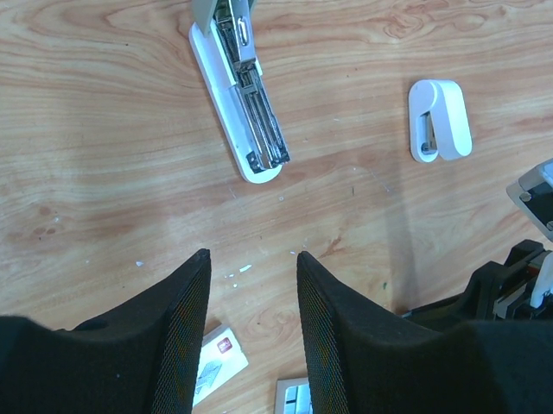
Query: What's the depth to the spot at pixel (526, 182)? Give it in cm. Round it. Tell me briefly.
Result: In camera coordinates, the spot at pixel (526, 182) has a depth of 21 cm.
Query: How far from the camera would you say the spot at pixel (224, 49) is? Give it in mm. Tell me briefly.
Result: The camera is separated from the spot at pixel (224, 49) by 205 mm.
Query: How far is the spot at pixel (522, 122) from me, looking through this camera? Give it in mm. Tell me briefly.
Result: Along the camera's viewing axis, the spot at pixel (522, 122) is 404 mm out.
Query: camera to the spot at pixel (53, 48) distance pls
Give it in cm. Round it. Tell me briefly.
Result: Relative to the camera, the spot at pixel (53, 48) sits at a depth of 19 cm.
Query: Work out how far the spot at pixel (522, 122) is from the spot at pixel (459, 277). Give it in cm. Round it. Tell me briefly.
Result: From the spot at pixel (522, 122) to the spot at pixel (459, 277) it is 18 cm.
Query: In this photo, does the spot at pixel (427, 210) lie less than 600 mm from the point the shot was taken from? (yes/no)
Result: Yes.
